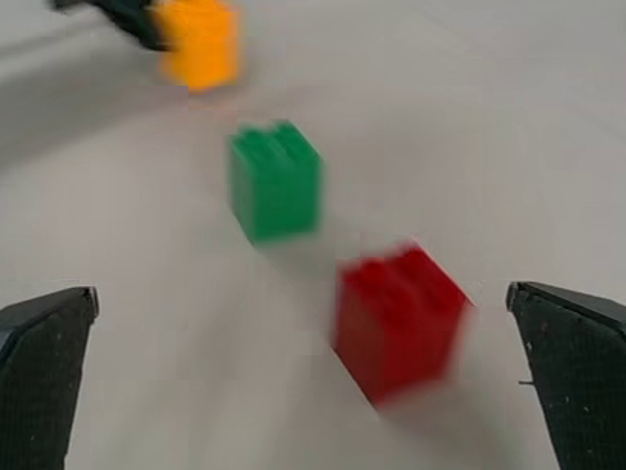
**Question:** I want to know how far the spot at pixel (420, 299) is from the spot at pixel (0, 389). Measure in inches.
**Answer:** ~5.8 in

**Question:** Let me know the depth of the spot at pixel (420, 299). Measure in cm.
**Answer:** ~19.5 cm

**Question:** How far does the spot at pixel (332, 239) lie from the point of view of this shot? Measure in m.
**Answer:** ~0.275 m

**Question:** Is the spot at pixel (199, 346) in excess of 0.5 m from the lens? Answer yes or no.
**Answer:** No

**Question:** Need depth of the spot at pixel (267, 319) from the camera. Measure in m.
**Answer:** ~0.236 m

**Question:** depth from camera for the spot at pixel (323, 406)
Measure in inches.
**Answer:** ~8.1 in

